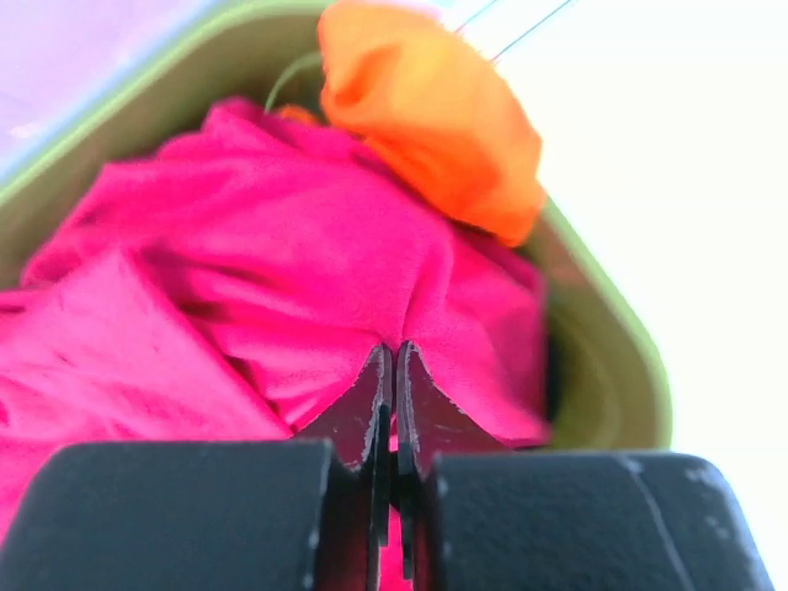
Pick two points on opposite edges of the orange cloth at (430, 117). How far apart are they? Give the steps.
Physical size ≈ 5.3 cm
Edges: (391, 166), (481, 55)
Size in the image = √((481 - 391)² + (166 - 55)²) = 143 px
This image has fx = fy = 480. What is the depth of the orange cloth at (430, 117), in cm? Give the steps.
Distance from the camera = focal length × physical size / size in the image = 480 × 5.3 / 143 = 17.8 cm
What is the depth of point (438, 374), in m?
0.170
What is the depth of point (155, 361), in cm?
17.3
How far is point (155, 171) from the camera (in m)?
0.190
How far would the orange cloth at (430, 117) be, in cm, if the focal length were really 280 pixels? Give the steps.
Distance from the camera = focal length × physical size / size in the image = 280 × 5.3 / 143 = 10.4 cm
